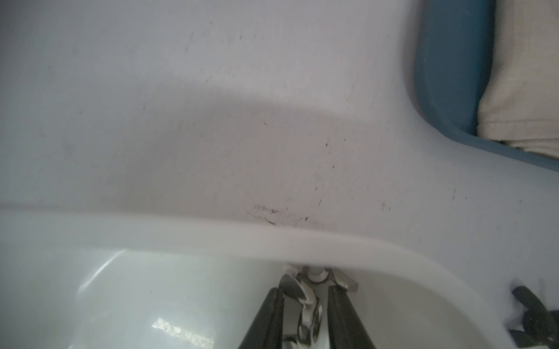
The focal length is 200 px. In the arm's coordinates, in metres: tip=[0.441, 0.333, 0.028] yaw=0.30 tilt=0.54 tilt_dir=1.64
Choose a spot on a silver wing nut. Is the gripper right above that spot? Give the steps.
Silver wing nut: pixel (305, 299)
Spot straight below the gripper: (294, 292)
Offset right in the picture ≈ 0.002 m
Offset up in the picture ≈ 0.004 m
Picture right, in the arm's axes = (cos(yaw), sin(yaw)) = (cos(0.30), sin(0.30)) = (0.955, 0.296)
Picture up, in the arm's axes = (-sin(yaw), cos(yaw)) = (-0.296, 0.955)
Move = offset right * picture right + offset up * picture up = 0.002 * (0.955, 0.296) + 0.004 * (-0.296, 0.955) = (0.001, 0.004) m
New position = tip + move = (0.441, 0.333) + (0.001, 0.004) = (0.442, 0.337) m
Length of the move = sqrt(0.001^2 + 0.004^2) = 0.004 m
Lined up (within 0.02 m)? 0.004 < 0.02, so yes
